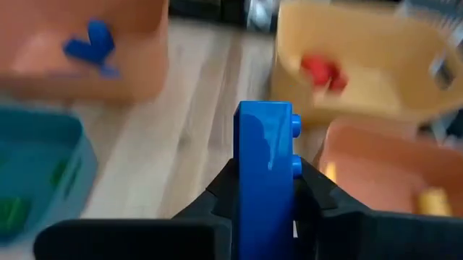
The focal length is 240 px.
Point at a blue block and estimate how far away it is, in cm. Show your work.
Pixel: (268, 125)
Edges: (239, 180), (293, 180)
Size in the image = 293 - 239 = 54 px
True size ≈ 1.9 cm
Depth = focal length · true size / size in the image = 240 · 1.9 / 54 = 8.4 cm
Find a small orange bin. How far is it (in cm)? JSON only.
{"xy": [40, 74], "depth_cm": 30.3}
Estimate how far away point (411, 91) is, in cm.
40.8
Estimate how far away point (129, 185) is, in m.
0.311
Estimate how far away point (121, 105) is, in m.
0.374
